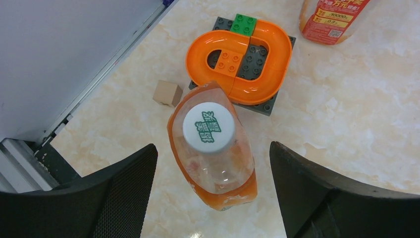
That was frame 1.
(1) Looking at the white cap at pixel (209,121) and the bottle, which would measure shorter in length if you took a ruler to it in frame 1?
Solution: The white cap
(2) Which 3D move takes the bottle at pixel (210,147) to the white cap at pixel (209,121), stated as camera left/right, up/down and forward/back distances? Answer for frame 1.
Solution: 0.1 cm left / 1.4 cm up / 0.2 cm forward
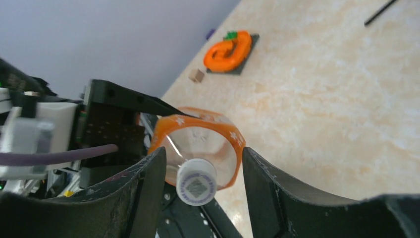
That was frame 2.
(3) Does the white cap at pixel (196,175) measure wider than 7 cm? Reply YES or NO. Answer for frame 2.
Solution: NO
